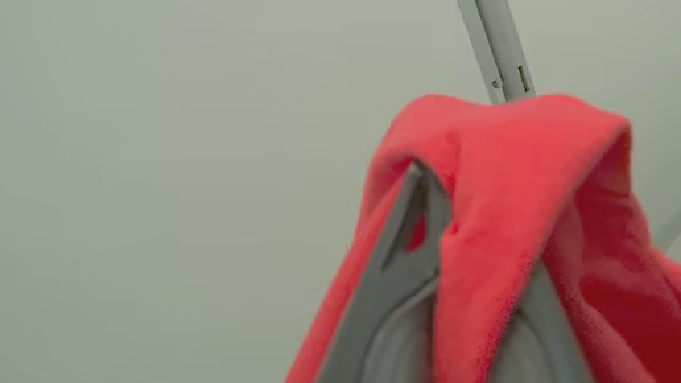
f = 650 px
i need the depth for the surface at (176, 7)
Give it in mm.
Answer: roughly 560 millimetres
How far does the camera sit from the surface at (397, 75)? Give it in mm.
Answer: roughly 699 millimetres
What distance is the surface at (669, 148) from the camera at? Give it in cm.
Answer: roughly 99.0 centimetres
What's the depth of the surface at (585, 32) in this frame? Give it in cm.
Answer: roughly 85.1 centimetres
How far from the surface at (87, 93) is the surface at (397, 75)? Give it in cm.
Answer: roughly 31.3 centimetres
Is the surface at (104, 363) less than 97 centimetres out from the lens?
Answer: yes
